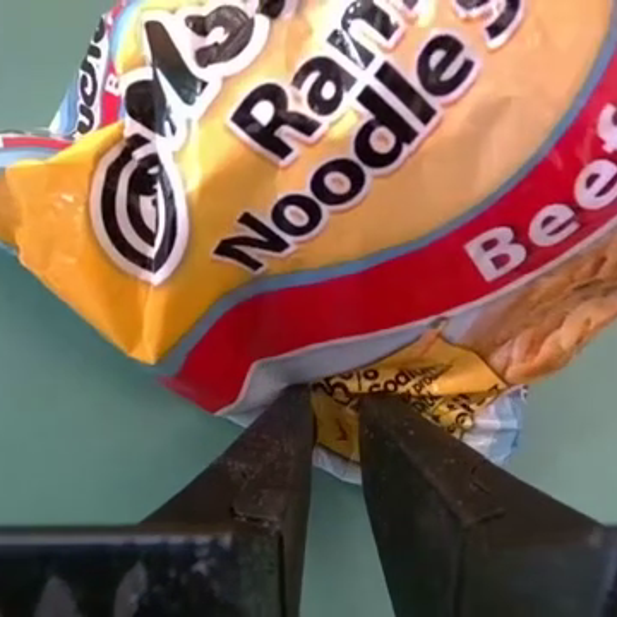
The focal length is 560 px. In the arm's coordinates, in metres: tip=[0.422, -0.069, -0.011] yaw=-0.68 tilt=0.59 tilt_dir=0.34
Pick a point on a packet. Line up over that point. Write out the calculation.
Packet: at (348, 196)
Where the gripper would land: (333, 410)
Error right in the picture: about -0.013 m, after correcting for the viewing angle (in raw pixels, the point is right of the landing spot)
Error up in the picture: about 0.031 m
Picture right, in the arm's axes = (cos(yaw), sin(yaw)) = (cos(-0.68), sin(-0.68)) = (0.778, -0.629)
Picture up, in the arm's axes = (-sin(yaw), cos(yaw)) = (0.629, 0.778)
Move = error right * picture right + error up * picture up = -0.013 * (0.778, -0.629) + 0.031 * (0.629, 0.778) = (0.009, 0.032) m
Target = tip + move = (0.422, -0.069) + (0.009, 0.032) = (0.431, -0.037) m
Distance to move = sqrt(0.009^2 + 0.032^2) = 0.033 m
Lined up to begin with (within 0.02 m)? 0.033 >= 0.02, so no
